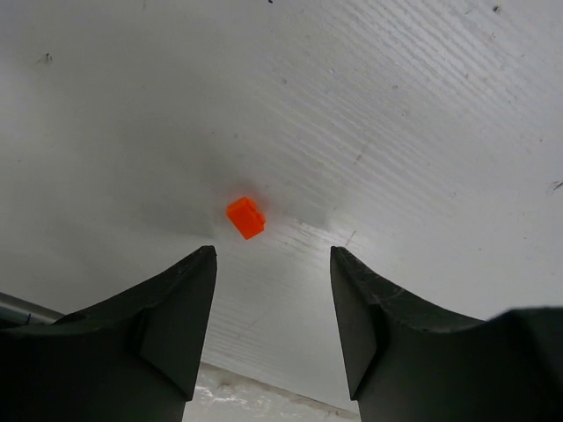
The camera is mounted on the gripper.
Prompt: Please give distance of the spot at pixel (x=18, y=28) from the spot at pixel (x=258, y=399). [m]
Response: Straight-line distance, the spot at pixel (x=18, y=28) to the spot at pixel (x=258, y=399): 0.215 m.

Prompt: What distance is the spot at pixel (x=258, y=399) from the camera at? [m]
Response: From the viewpoint of this photo, the spot at pixel (x=258, y=399) is 0.212 m away.

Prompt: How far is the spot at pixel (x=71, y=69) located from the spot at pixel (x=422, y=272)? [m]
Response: distance from the spot at pixel (x=71, y=69) to the spot at pixel (x=422, y=272) is roughly 0.178 m

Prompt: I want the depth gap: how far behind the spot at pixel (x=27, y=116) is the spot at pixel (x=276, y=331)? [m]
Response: Measured from the camera, the spot at pixel (x=276, y=331) sits behind the spot at pixel (x=27, y=116) by 0.060 m.

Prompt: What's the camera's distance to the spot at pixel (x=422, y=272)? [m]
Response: The distance between the lens and the spot at pixel (x=422, y=272) is 0.177 m.

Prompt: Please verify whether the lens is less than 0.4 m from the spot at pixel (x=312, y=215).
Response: Yes.

